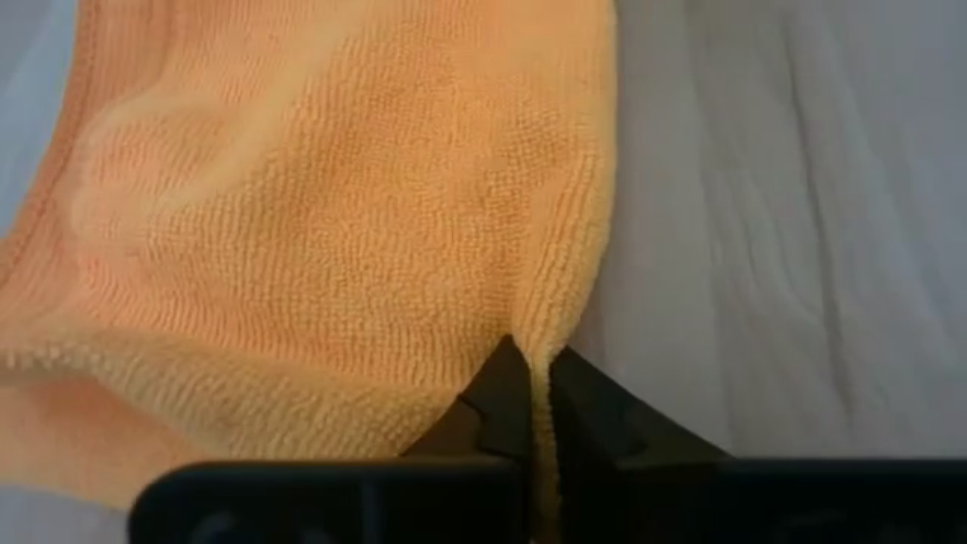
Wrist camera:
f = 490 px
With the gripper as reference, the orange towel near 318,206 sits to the left.
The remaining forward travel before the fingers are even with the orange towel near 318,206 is 0.028 meters.
